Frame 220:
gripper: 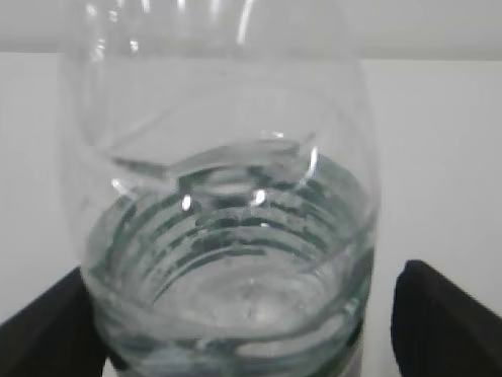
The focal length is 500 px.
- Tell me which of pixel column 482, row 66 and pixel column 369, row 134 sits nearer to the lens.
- pixel column 369, row 134
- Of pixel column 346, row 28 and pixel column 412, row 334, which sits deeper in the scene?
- pixel column 346, row 28
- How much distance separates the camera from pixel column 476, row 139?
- approximately 10.9 inches
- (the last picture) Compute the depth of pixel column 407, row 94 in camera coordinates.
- approximately 12.7 inches
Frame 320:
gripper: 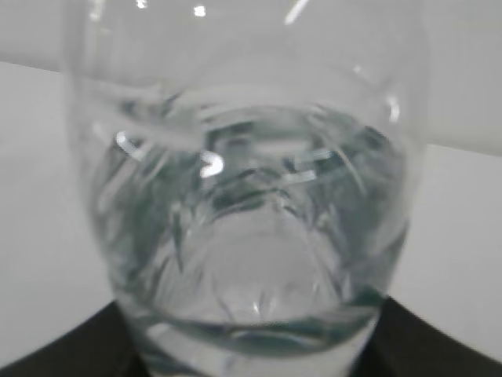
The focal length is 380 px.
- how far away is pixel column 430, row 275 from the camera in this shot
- approximately 10.7 inches
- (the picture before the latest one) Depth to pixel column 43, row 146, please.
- approximately 12.4 inches
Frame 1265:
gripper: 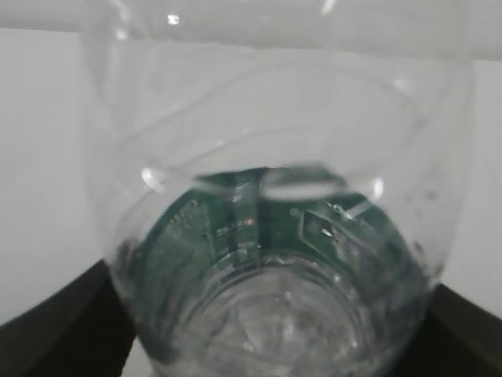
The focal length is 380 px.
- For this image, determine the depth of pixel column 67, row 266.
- approximately 7.6 inches
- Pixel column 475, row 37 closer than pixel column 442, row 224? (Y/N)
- N
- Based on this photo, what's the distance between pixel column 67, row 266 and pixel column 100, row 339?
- approximately 4.7 inches
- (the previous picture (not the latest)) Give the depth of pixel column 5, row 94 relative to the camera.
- approximately 20.2 inches
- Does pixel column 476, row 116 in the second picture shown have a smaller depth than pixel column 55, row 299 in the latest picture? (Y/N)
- N
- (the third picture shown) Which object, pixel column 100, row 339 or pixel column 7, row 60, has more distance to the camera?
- pixel column 7, row 60
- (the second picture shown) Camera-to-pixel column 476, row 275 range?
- approximately 10.7 inches
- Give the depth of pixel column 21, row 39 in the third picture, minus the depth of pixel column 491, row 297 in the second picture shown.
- 7.5 inches
